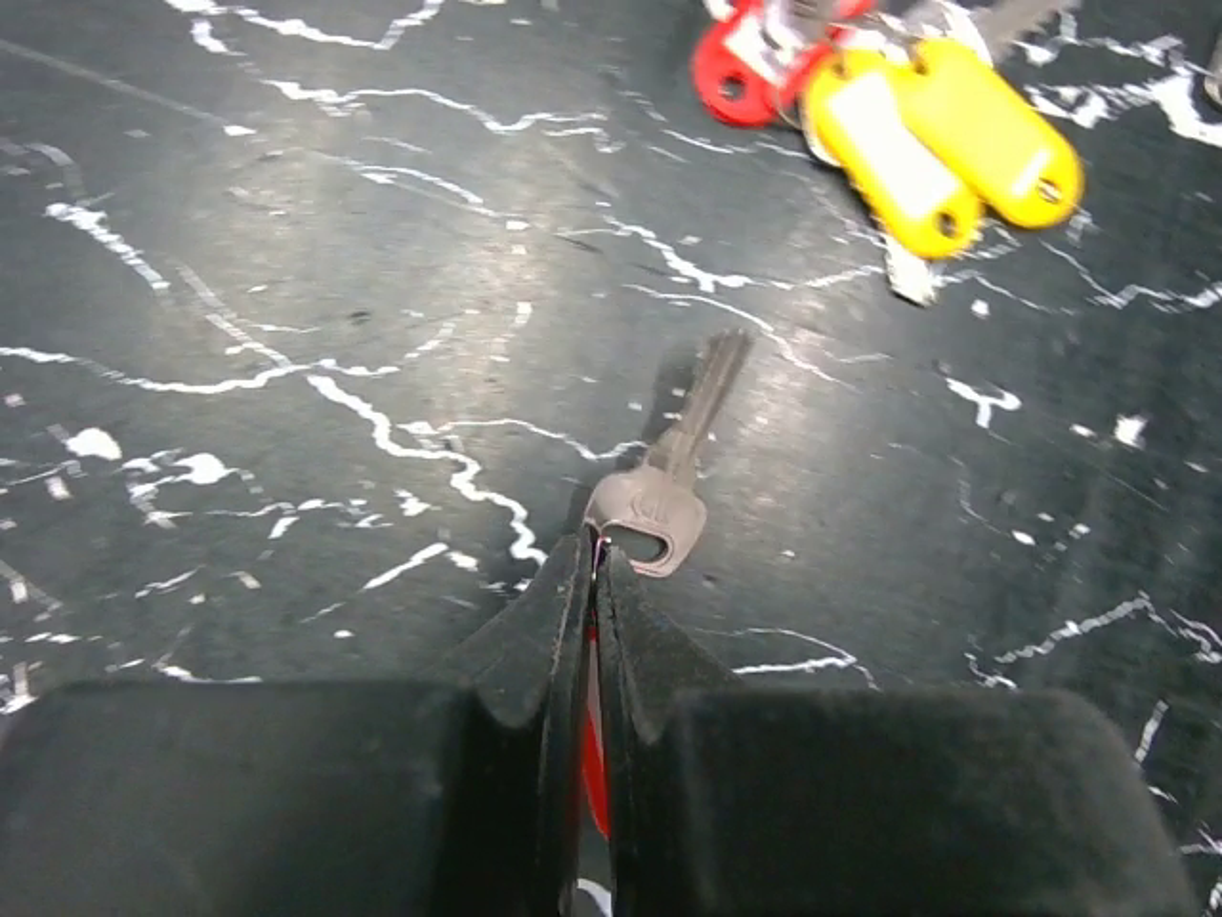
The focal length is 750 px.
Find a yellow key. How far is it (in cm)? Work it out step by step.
Pixel: (936, 144)
Edge pixels: (914, 61), (1068, 215)
Apparent span = sqrt((1068 - 914)**2 + (215 - 61)**2) = 218 px
Physical span ~ 4.7 cm
Distance = focal length * physical span / apparent span = 750 * 4.7 / 218 = 16.2 cm
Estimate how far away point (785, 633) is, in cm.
15.7
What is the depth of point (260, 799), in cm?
3.0
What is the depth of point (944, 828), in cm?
2.9
